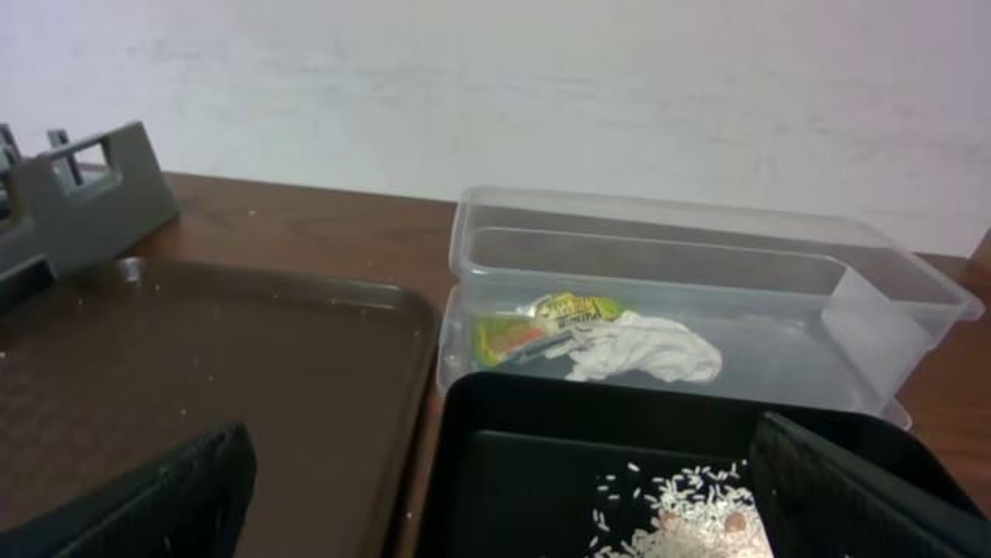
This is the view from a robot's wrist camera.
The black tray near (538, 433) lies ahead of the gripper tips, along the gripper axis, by 172 mm.
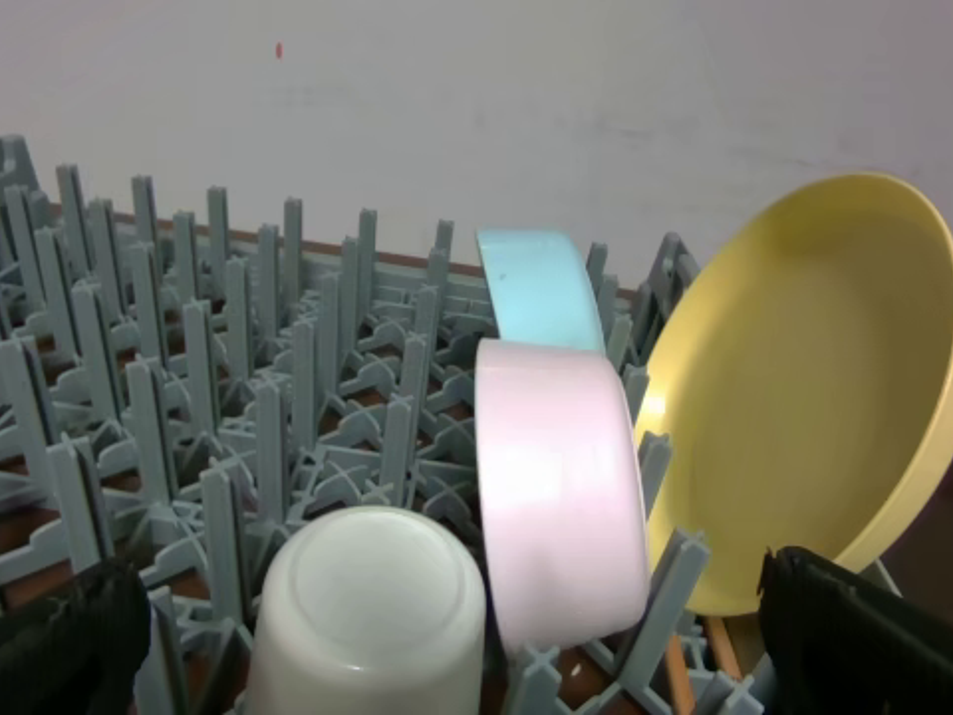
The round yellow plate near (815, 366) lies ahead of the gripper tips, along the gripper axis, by 165 mm.
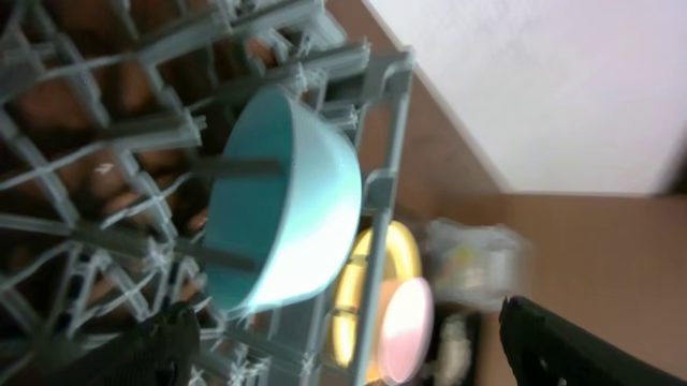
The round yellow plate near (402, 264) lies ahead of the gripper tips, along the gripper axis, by 320 mm.
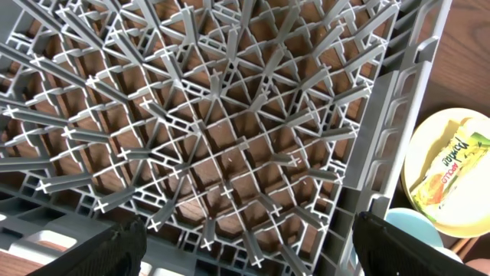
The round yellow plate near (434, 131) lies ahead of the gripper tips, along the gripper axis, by 272 mm.
